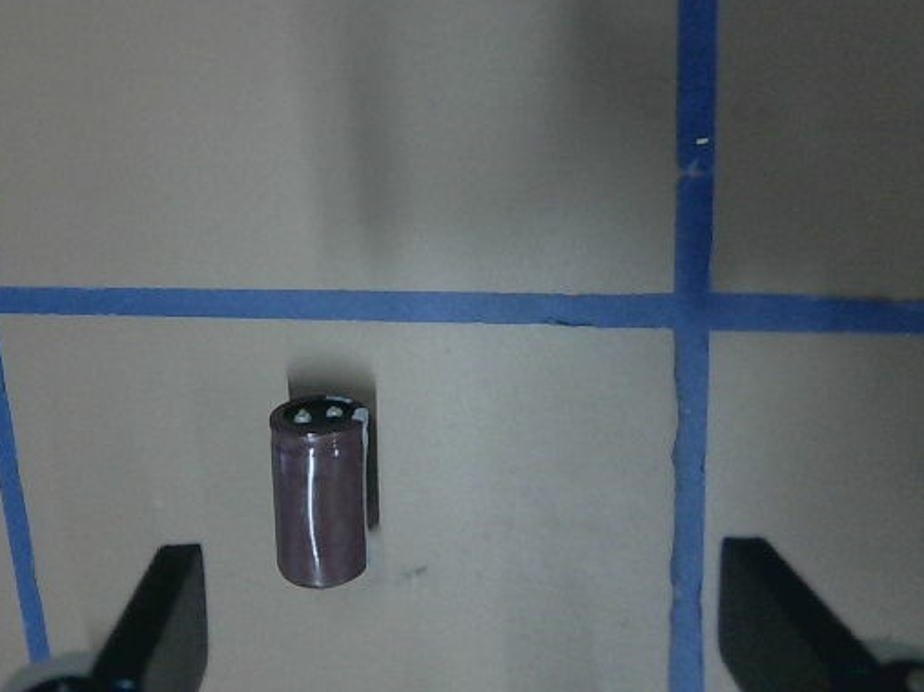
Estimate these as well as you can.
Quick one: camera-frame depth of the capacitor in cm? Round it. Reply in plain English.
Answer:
Looking through the camera, the capacitor is about 24 cm away.
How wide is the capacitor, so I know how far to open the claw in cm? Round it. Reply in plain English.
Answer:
The physical width of the capacitor comes out to 3 cm.
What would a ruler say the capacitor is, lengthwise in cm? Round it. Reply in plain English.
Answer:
The physical length of the capacitor comes to roughly 6 cm.
